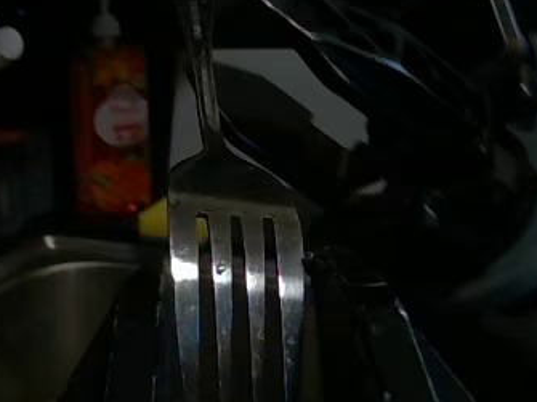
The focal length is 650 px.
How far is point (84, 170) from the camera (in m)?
0.775
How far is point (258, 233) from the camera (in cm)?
10.4
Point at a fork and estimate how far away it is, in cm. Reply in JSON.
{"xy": [222, 189], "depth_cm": 11.3}
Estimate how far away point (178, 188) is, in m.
0.115
